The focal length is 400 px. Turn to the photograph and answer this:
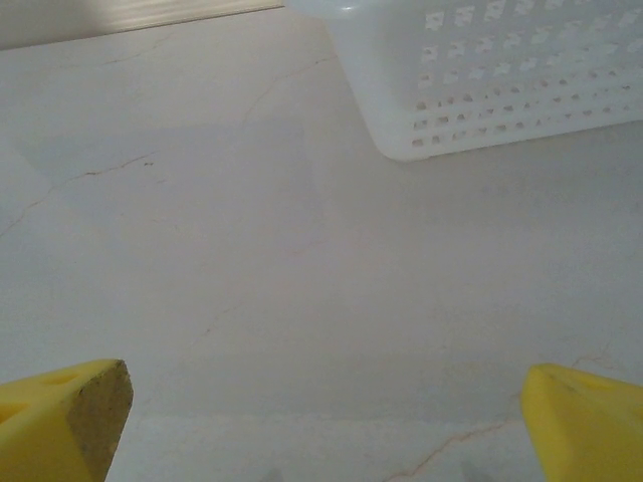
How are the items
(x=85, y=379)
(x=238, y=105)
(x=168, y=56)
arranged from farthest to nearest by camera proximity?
1. (x=168, y=56)
2. (x=238, y=105)
3. (x=85, y=379)

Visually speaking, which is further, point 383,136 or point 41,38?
point 41,38

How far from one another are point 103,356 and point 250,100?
0.198 metres

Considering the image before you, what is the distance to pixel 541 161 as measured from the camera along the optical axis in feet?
0.687

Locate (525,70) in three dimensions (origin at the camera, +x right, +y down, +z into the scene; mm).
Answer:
(82, -68, 155)

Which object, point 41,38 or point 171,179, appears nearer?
point 171,179

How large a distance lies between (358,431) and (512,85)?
0.151 metres

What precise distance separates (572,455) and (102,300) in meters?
0.201

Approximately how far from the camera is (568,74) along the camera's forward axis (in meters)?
0.160

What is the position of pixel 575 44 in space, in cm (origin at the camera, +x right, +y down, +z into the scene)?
(9.5, -7.3, 14.5)

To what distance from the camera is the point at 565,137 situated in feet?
0.709

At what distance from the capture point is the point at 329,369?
16.0cm

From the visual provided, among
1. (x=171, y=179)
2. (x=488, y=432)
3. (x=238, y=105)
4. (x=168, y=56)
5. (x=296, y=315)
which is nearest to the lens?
(x=488, y=432)

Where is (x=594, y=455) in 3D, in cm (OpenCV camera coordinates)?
(5.0, 3.9, 7.1)

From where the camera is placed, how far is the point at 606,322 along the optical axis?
153mm

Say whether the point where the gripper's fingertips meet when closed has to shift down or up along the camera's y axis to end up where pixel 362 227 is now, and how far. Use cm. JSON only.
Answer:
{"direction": "up", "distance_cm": 4.1}

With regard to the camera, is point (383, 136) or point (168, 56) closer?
point (383, 136)

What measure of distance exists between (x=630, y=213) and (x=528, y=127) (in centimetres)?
6.1

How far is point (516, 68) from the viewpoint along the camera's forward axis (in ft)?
0.504

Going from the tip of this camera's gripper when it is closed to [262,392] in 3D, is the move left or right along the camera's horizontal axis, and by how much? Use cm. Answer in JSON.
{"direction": "left", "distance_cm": 2.4}

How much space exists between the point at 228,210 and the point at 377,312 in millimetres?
105

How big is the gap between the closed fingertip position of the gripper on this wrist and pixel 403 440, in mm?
65

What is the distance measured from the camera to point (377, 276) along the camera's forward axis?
18.3cm

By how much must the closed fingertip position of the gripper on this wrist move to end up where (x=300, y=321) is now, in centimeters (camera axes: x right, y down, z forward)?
(-1.0, 0.2, 8.1)

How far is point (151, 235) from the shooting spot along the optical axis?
222 millimetres

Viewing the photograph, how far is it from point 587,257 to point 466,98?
0.287ft

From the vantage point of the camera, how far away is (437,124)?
7.25 inches
